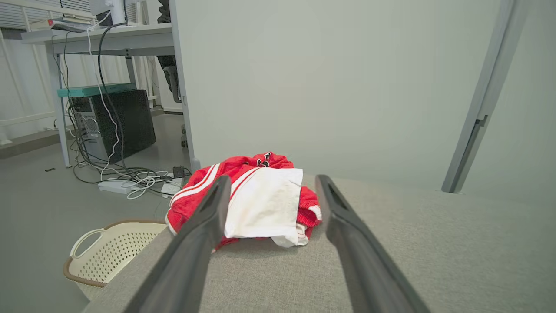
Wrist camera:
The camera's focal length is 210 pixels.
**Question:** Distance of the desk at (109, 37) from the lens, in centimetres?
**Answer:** It's roughly 85.4 centimetres from the lens.

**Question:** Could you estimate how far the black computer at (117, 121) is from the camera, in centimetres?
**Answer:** Roughly 143.8 centimetres from the viewpoint.

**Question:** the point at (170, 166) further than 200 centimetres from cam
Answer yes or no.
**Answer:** no

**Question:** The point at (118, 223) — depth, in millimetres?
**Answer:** 690 millimetres, roughly.

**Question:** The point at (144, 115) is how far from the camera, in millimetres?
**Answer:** The camera is 1722 millimetres from the point at (144, 115).

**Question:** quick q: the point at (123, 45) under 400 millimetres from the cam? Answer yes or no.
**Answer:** no

